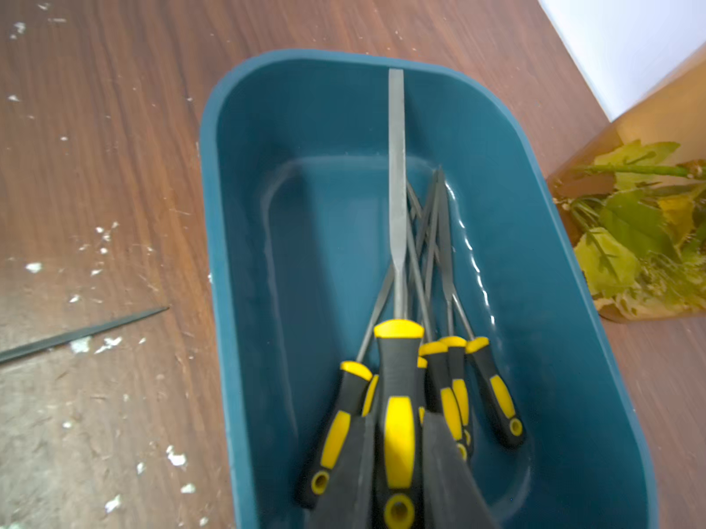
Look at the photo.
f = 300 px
1. The spot at pixel (155,498) nearer to the lens than the spot at pixel (110,277)? Write 1 for yes and 0 for no.
1
2. what is distance between the spot at pixel (155,498) and the spot at pixel (114,387)
(in metres) Leave out the unit.
0.049
3. depth check: the spot at pixel (587,97) vs the spot at pixel (411,82), which is farther
spot at pixel (587,97)
